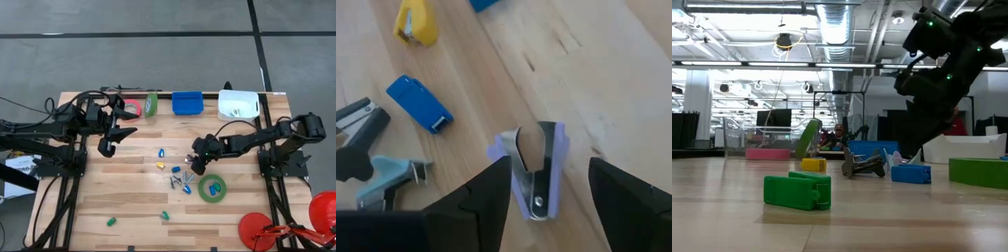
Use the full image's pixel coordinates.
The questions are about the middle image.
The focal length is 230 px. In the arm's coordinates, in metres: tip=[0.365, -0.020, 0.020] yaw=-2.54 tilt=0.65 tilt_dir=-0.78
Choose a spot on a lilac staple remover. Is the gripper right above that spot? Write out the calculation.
Lilac staple remover: at (542, 183)
Spot straight below the gripper: (553, 168)
Offset right in the image ≈ -0.006 m
Offset up in the image ≈ -0.008 m
Image right, in the arm's axes = (cos(yaw), sin(yaw)) = (cos(-2.54), sin(-2.54)) = (-0.824, -0.566)
Image up, in the arm's axes = (-sin(yaw), cos(yaw)) = (0.566, -0.824)
Move = offset right · image right + offset up · image up = -0.006 · (-0.824, -0.566) + (-0.008) · (0.566, -0.824) = (0.000, 0.010) m
New position = tip + move = (0.365, -0.020) + (0.000, 0.010) = (0.365, -0.010) m
Length of the move = √(0.000² + 0.010²) = 0.010 m
Lined up (within 0.02 m)? 0.010 < 0.02, so yes
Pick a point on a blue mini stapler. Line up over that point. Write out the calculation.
Blue mini stapler: at (419, 104)
Spot straight below the gripper: (553, 168)
Offset right in the image ≈ -0.083 m
Offset up in the image ≈ 0.040 m
Image right, in the arm's axes = (cos(yaw), sin(yaw)) = (cos(-2.54), sin(-2.54)) = (-0.824, -0.566)
Image up, in the arm's axes = (-sin(yaw), cos(yaw)) = (0.566, -0.824)
Move = offset right · image right + offset up · image up = -0.083 · (-0.824, -0.566) + 0.040 · (0.566, -0.824) = (0.091, 0.014) m
New position = tip + move = (0.365, -0.020) + (0.091, 0.014) = (0.456, -0.006) m
Length of the move = √(0.091² + 0.014²) = 0.092 m
Lined up already (within 0.02 m)? 0.092 ≥ 0.02, so no
